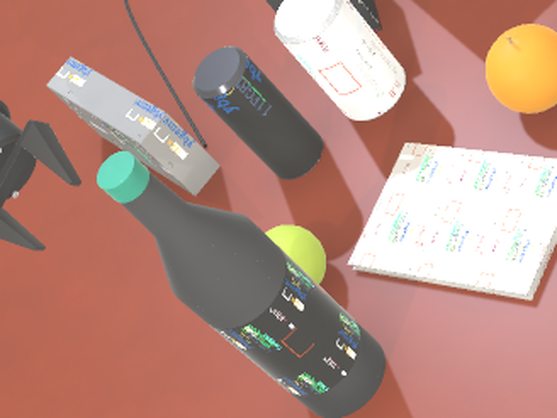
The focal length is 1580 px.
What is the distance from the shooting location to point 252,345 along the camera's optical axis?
1155 mm

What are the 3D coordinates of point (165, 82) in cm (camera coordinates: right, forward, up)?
(-11.0, 158.0, 12.4)

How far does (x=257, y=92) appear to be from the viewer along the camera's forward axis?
1333mm

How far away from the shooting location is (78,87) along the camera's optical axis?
1504mm

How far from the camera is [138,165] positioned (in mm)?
1053

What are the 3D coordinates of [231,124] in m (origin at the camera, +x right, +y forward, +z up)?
(-0.039, 1.353, 0.071)

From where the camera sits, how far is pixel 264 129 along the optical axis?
135.5 cm

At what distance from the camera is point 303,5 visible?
4.384 feet

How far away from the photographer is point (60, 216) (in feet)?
5.118

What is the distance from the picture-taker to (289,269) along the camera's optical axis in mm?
1145

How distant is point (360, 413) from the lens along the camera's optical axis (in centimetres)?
122.7

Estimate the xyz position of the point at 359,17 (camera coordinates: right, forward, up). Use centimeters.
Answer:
(6.8, 134.3, 16.2)
